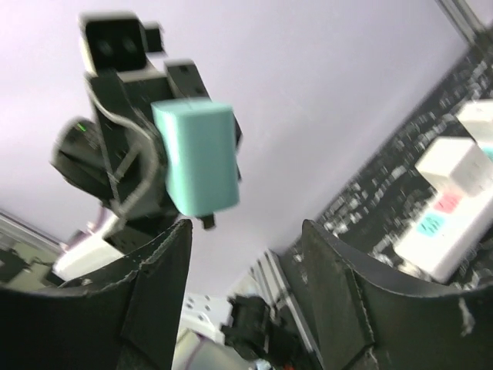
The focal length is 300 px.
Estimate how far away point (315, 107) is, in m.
0.720
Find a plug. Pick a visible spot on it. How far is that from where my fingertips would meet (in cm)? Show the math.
Where the fingertips would meet: at (245, 227), depth ~ 14.9 cm
Plug: at (196, 156), depth ~ 11.4 cm
Ahead = object depth - fingertip depth = 11.4 - 14.9 = -3.5 cm
Right of the fingertips ~ -1.8 cm
Down from the fingertips ~ -3.1 cm
Straight-line distance = sqrt(ahead**2 + right**2 + down**2) = sqrt((-3.5)**2 + (-1.8)**2 + (-3.1)**2) = 5.0 cm
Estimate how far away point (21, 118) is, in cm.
63.0
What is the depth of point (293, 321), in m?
0.585
